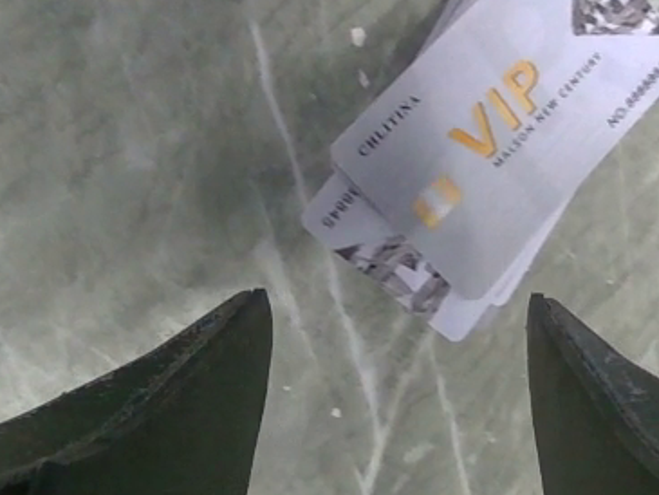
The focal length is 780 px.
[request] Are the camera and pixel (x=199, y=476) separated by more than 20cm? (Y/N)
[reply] N
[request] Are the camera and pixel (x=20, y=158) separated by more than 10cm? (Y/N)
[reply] Y
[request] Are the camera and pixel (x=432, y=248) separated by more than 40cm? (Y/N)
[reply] N
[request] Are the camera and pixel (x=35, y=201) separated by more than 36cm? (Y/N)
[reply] N
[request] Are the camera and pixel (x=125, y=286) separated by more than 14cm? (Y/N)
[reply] Y
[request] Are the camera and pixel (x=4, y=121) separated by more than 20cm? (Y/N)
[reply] N
